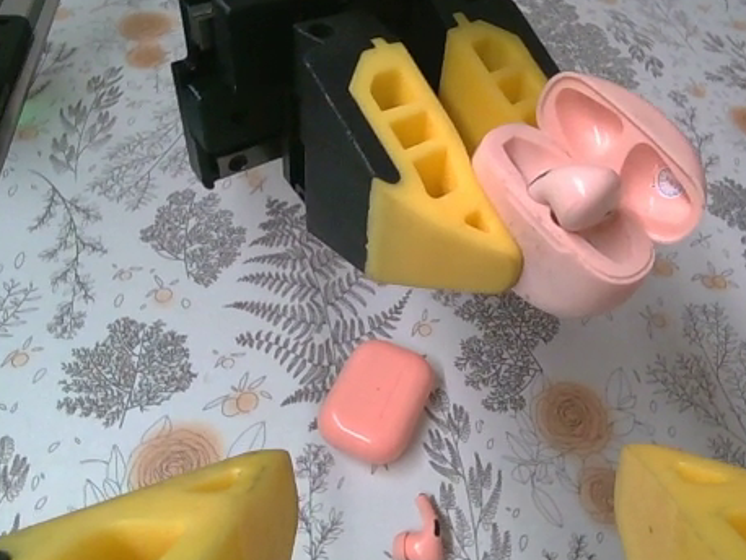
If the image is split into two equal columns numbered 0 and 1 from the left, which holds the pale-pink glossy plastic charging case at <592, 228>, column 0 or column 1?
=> column 1
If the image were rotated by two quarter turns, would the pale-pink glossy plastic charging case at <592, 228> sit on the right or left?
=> left
